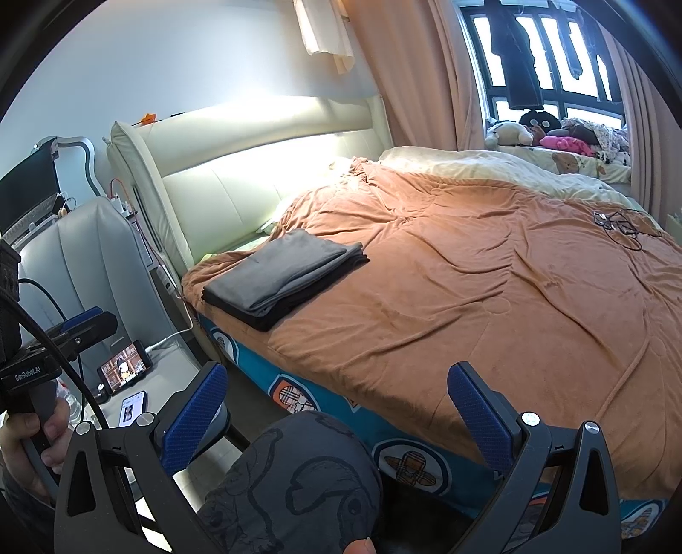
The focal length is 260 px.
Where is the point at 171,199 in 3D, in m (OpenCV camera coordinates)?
(-0.645, -0.355, 0.878)

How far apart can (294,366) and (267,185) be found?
0.930 metres

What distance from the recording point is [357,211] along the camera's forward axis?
1.028 metres

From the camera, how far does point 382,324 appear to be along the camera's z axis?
0.507 m

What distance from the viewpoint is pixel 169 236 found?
2.876 ft

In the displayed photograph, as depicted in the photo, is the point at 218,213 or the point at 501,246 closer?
the point at 501,246

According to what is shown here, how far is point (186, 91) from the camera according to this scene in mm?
1009

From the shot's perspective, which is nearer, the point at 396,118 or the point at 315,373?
the point at 315,373

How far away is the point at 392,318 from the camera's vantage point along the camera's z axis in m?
0.513

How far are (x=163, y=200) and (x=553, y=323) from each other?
3.953 ft

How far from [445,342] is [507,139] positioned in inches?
68.78

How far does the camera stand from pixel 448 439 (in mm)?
317

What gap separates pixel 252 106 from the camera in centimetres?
110.2

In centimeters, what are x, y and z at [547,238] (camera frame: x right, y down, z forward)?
(64.1, -16.0, 65.1)

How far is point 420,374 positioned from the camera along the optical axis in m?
0.388

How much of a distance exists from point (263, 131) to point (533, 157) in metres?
1.609

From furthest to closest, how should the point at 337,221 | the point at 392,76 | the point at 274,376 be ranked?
the point at 392,76 > the point at 337,221 > the point at 274,376
